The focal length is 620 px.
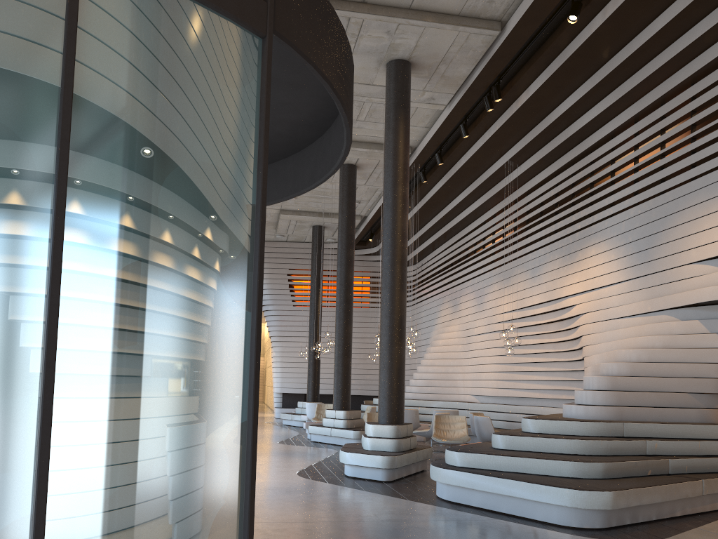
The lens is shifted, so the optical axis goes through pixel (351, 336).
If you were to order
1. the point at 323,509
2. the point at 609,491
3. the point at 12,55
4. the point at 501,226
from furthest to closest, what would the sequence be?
the point at 501,226 → the point at 323,509 → the point at 609,491 → the point at 12,55

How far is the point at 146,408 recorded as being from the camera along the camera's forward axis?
5.61 feet

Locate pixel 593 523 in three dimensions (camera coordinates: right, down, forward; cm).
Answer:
(219, 169, 559)

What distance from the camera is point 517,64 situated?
926cm

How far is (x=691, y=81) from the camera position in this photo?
7.90 m

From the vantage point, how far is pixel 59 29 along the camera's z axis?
1621mm

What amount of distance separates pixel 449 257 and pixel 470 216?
2.47 metres

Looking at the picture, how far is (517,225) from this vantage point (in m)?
13.0

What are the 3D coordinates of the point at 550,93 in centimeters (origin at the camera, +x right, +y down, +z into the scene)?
(304, -372, 947)

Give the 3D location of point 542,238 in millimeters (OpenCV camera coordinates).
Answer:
(3658, -1883, 11869)

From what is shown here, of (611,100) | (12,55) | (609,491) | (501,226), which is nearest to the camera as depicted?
(12,55)

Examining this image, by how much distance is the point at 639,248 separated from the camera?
28.8 ft

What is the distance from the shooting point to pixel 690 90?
796cm

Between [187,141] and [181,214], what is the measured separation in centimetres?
22

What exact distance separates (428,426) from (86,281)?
515 inches

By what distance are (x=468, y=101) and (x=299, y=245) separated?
469 inches

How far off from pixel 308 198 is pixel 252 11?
14638 millimetres

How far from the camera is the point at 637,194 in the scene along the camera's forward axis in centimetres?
906

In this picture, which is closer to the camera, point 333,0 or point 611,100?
point 333,0

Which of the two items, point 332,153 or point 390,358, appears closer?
point 332,153

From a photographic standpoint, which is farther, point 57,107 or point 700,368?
point 700,368

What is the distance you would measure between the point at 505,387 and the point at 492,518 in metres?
7.81

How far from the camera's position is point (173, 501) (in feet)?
5.75
